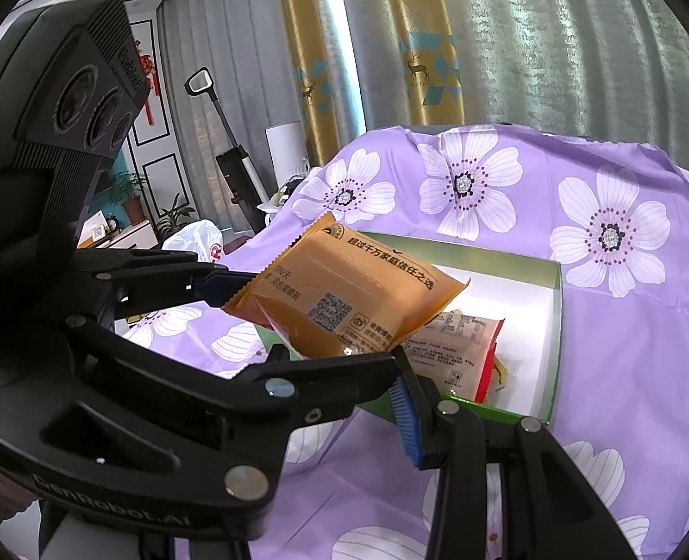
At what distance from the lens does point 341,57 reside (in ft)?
2.743

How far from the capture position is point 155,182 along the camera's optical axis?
6.072ft

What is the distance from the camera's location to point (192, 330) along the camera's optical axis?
1.171ft

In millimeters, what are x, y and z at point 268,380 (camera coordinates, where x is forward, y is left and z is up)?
(60, 17, -23)

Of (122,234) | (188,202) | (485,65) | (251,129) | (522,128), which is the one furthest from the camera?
(188,202)

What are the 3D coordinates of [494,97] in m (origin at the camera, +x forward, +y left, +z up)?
(0.649, -0.463, 0.558)

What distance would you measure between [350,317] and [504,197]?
461 mm

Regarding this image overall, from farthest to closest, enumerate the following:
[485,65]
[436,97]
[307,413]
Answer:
[436,97] > [485,65] > [307,413]

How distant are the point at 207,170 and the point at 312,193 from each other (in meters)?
1.659

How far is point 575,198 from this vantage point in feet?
1.113

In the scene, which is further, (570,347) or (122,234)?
(122,234)

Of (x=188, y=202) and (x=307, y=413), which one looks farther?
(x=188, y=202)

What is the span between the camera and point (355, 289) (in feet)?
0.366

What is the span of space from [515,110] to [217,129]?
1.709 meters

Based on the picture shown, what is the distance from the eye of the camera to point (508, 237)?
442mm

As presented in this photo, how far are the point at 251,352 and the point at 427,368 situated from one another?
20.8 cm

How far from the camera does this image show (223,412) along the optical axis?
0.159ft

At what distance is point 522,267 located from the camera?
26.7 centimetres

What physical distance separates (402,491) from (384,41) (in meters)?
1.189

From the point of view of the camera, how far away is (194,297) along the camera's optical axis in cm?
11.6

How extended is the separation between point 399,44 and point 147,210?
2.127 m

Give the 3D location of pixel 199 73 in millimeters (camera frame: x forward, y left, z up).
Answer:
(943, 677, 975)

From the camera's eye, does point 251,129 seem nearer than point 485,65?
No
